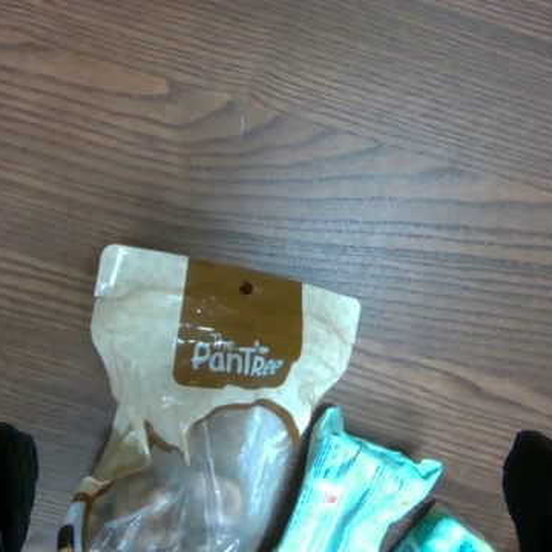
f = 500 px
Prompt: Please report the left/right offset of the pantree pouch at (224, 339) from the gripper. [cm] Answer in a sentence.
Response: With respect to the gripper tips, the lateral displacement of the pantree pouch at (224, 339) is 2.0 centimeters to the left.

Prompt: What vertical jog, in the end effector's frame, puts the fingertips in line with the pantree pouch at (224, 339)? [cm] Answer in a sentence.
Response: The up/down move of the end effector in its own frame that lines it up with the pantree pouch at (224, 339) is 6.8 centimeters down.

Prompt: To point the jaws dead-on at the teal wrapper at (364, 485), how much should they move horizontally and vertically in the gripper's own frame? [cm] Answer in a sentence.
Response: The alignment correction needed for the teal wrapper at (364, 485) in the gripper frame is 5.6 centimeters to the right and 15.4 centimeters down.

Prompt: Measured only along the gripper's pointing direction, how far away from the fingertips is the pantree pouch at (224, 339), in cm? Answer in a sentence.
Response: The approach depth from the fingertips to the pantree pouch at (224, 339) is about 14.3 centimeters.

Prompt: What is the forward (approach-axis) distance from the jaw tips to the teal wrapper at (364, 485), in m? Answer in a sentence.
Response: For the fingertips to be even with the teal wrapper at (364, 485), the arm must advance 0.128 meters.

